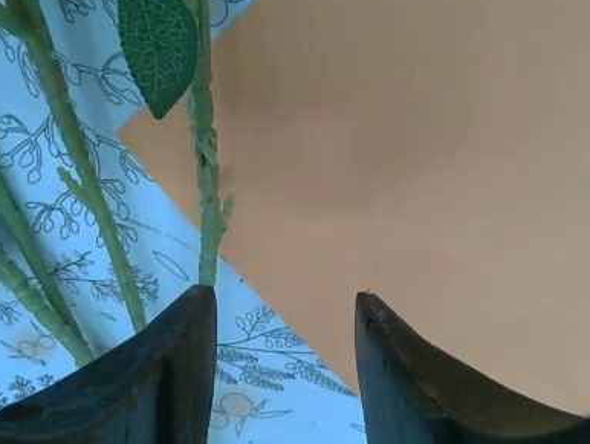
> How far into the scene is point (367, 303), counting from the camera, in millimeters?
Roughly 131 millimeters from the viewpoint.
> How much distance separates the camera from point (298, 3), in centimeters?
Maybe 14.7 centimeters.
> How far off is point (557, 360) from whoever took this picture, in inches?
Roughly 7.1 inches from the viewpoint.
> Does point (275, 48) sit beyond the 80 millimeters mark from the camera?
yes
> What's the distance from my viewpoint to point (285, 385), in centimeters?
Close to 20.0 centimeters.
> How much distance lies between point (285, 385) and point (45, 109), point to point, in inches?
My estimate is 4.5 inches.
